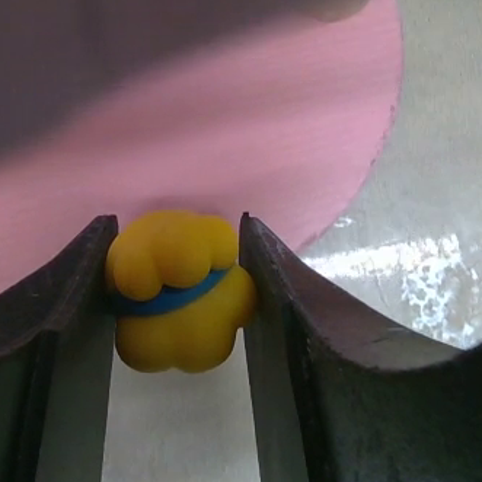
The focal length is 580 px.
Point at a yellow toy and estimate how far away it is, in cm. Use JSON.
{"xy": [181, 290], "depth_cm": 10.8}
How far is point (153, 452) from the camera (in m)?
0.17
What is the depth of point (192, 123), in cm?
17.6
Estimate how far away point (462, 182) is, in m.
0.20
